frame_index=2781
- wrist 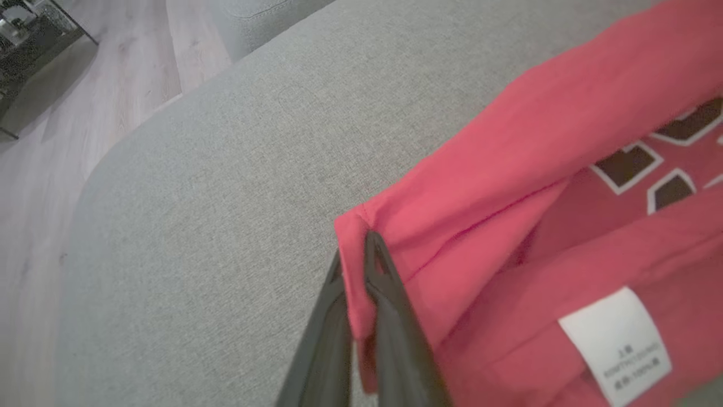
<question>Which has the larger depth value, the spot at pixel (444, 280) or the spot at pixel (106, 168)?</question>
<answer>The spot at pixel (106, 168)</answer>
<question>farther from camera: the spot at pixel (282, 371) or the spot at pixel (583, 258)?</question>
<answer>The spot at pixel (282, 371)</answer>
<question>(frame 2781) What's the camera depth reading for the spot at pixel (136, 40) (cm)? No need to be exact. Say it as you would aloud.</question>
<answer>One hundred thirty centimetres</answer>
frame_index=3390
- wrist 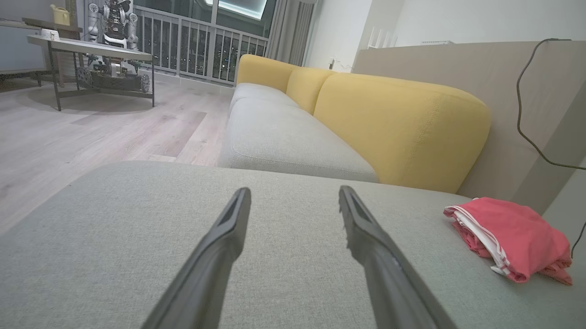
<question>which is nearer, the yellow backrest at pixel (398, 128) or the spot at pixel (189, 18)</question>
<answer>The yellow backrest at pixel (398, 128)</answer>
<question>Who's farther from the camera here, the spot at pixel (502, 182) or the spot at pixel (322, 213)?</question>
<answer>The spot at pixel (502, 182)</answer>
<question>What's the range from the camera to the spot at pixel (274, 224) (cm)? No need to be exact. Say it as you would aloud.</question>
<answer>Thirty-four centimetres</answer>
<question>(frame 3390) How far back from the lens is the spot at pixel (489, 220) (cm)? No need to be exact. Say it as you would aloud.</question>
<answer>Forty-one centimetres</answer>
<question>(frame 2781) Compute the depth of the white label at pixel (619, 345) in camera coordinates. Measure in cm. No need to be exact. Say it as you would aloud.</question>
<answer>Nine centimetres</answer>
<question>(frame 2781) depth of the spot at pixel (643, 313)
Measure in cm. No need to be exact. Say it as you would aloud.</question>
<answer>Nine centimetres</answer>
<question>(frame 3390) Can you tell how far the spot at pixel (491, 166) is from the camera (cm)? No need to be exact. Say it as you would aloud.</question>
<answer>Seventy-four centimetres</answer>
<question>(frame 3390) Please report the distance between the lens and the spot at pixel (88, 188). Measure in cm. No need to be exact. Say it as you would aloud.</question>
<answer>Thirty-five centimetres</answer>
